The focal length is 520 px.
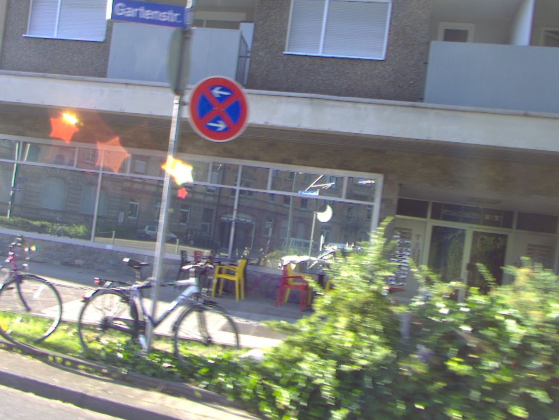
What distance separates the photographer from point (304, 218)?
1178 centimetres

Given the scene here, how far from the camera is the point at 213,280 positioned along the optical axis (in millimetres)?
11868

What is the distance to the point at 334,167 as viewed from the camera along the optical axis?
11.7 metres

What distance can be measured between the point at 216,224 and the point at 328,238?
8.65ft

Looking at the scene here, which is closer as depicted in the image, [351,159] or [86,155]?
[351,159]

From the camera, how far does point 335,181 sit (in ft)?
38.5

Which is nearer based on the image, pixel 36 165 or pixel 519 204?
pixel 519 204

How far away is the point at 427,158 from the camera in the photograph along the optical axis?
1143 centimetres

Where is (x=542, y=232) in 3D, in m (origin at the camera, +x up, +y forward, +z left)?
(-0.57, 13.62, -6.66)

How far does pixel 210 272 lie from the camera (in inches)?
420

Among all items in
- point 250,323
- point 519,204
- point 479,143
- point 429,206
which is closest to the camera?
point 250,323

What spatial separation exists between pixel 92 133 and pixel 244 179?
3990 millimetres

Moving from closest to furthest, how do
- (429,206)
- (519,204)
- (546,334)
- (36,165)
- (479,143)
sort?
(546,334) < (479,143) < (519,204) < (36,165) < (429,206)

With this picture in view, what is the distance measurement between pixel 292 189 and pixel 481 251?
36.4 ft

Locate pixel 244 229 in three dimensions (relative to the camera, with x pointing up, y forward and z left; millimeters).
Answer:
(-433, 12010, 796)

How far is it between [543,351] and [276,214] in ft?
27.9

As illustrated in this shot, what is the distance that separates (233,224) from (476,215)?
21.2 feet

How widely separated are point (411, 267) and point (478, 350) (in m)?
10.4

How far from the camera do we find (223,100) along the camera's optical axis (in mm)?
4981

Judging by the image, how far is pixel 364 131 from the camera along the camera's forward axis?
10242mm

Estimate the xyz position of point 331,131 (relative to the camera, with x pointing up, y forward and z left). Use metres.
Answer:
(1.46, 10.33, -1.00)

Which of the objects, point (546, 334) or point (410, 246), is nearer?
point (546, 334)

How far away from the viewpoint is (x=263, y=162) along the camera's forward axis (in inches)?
472
